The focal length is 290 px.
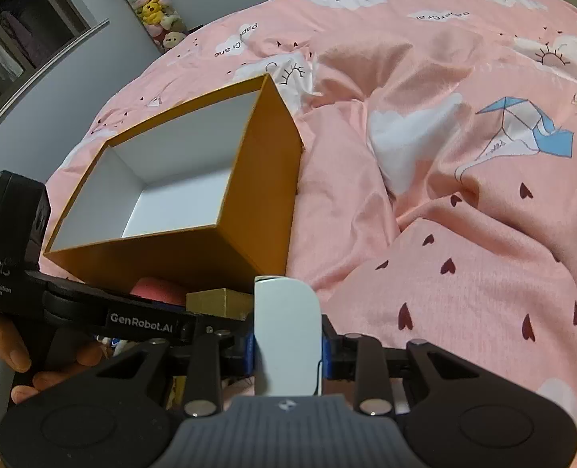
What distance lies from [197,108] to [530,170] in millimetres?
369

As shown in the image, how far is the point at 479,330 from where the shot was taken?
0.396 ft

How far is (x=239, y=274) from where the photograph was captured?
0.811ft

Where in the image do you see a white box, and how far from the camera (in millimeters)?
[285, 337], 113 millimeters

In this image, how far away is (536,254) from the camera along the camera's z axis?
13.0 cm

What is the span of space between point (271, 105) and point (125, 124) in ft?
1.944

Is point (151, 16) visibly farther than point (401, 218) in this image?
Yes

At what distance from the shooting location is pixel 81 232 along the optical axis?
1.179 ft

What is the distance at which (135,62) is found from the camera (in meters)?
1.727

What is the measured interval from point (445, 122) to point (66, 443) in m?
0.313

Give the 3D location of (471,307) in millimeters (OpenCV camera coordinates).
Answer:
(94, 37, 129)

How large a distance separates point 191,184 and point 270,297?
35.9 cm

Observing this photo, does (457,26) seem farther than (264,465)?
Yes

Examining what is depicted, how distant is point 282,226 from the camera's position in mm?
291

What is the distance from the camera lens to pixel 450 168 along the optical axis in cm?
22.4

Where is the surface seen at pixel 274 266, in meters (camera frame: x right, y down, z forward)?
(-0.012, 0.029, 0.266)

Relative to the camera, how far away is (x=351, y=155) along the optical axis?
13.11 inches

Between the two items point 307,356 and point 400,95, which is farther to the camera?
point 400,95
